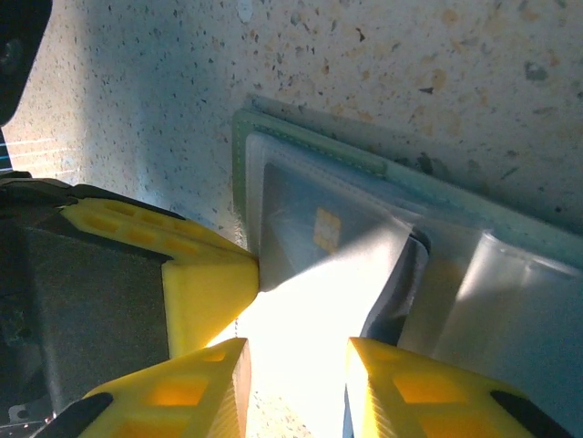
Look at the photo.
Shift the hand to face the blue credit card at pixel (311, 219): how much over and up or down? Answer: 4 millimetres right; 27 millimetres up
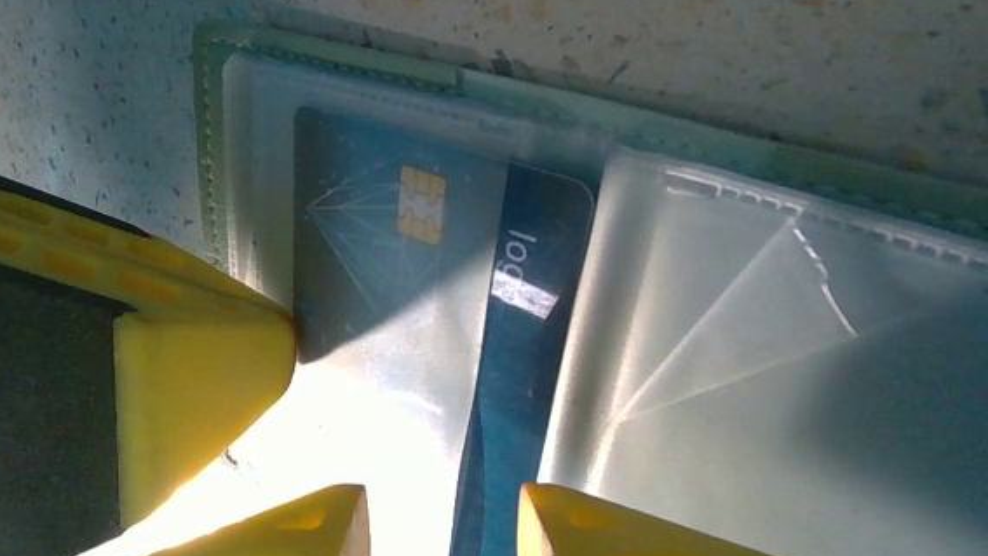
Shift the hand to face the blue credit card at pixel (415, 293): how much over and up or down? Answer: 4 millimetres left; 18 millimetres up
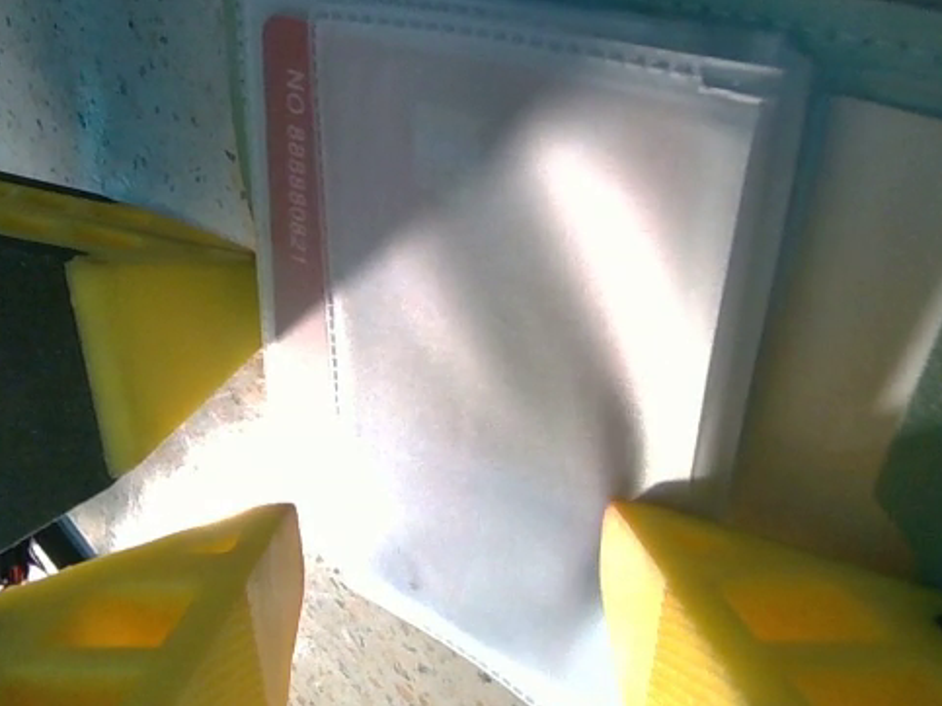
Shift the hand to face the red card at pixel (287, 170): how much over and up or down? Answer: 23 millimetres left; 36 millimetres up
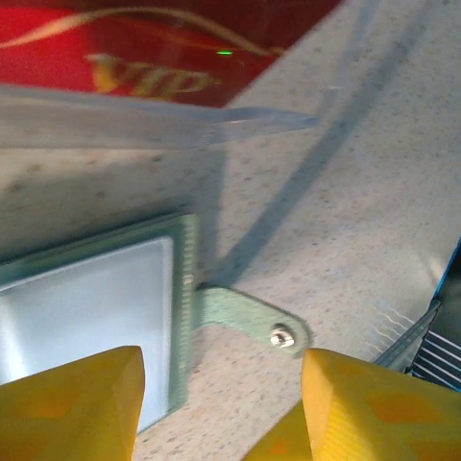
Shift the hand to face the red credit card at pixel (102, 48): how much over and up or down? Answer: 22 millimetres left; 72 millimetres up
